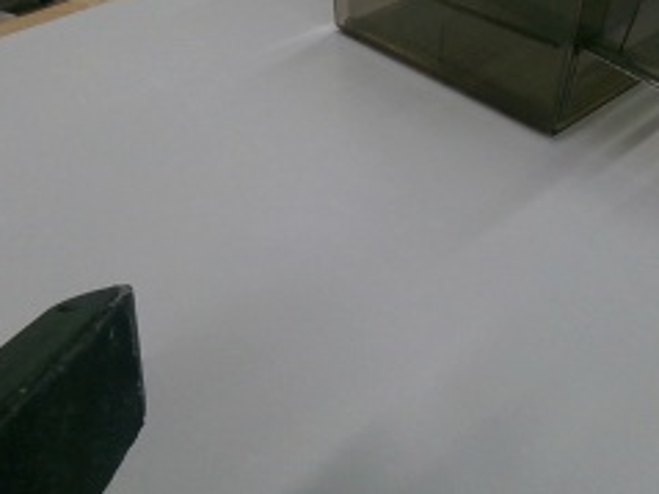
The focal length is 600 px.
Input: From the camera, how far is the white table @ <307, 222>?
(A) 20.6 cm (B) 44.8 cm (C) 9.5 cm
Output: (A) 20.6 cm
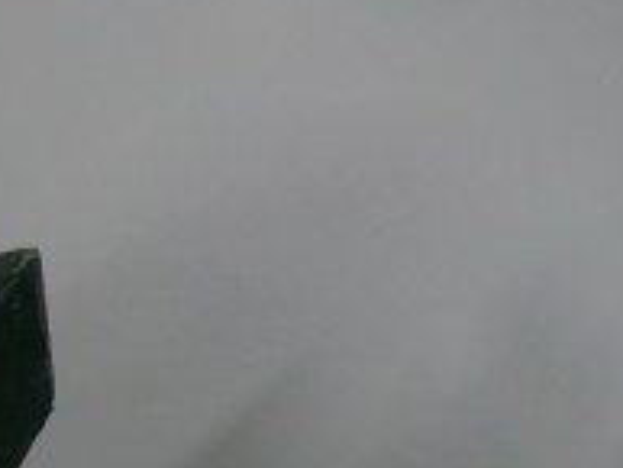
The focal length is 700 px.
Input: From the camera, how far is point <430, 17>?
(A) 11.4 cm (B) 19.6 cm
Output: (B) 19.6 cm
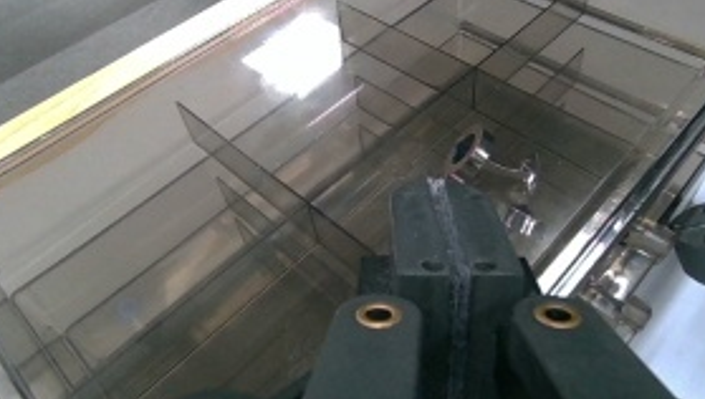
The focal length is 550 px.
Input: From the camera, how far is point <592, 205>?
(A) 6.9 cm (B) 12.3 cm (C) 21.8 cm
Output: (B) 12.3 cm
